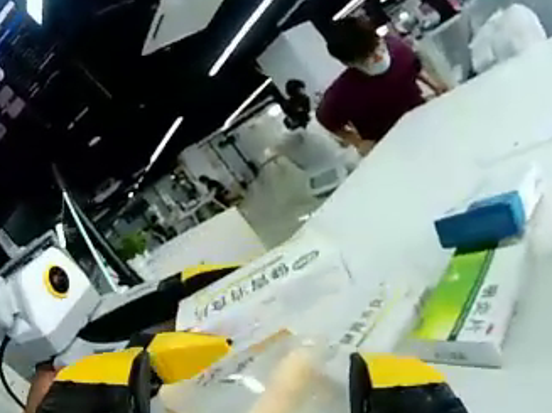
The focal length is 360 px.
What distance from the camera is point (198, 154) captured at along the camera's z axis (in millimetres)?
5261

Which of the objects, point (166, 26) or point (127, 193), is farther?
point (127, 193)

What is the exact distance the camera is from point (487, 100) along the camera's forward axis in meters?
0.681

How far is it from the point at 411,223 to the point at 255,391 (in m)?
0.303

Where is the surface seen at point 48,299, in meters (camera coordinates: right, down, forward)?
(-0.161, 0.068, 0.212)

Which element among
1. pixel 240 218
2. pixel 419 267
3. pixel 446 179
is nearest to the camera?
pixel 419 267

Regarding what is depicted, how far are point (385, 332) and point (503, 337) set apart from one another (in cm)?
10.4

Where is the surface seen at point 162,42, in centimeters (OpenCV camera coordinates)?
(-119.2, -176.2, 341.4)

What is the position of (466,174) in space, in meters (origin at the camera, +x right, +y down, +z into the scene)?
(0.282, -0.045, 0.473)

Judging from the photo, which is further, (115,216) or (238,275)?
(115,216)

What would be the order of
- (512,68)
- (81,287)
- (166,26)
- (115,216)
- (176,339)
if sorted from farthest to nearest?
(115,216)
(166,26)
(512,68)
(81,287)
(176,339)

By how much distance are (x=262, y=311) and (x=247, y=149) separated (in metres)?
5.263

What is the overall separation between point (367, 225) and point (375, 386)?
51.6 centimetres

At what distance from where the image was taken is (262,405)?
0.935 feet

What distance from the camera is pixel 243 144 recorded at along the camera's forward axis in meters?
5.363

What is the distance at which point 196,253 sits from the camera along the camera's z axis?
2106 mm

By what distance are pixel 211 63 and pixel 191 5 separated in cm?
179.6

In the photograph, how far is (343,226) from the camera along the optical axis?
652 millimetres

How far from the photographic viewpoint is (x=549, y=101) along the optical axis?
440 millimetres

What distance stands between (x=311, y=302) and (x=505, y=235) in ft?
0.566

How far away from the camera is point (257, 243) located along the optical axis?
2.282 metres

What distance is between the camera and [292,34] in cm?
492.4
